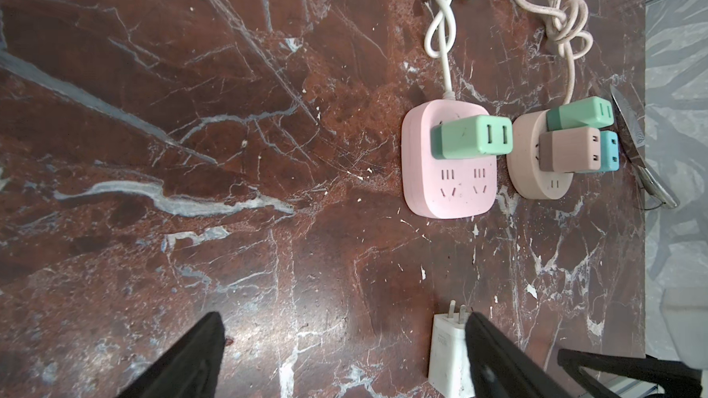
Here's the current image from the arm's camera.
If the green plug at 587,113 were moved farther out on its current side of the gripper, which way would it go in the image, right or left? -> Right
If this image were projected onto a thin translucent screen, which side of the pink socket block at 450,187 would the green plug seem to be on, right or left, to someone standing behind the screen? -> Left
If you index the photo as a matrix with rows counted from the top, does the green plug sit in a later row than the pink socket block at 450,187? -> No
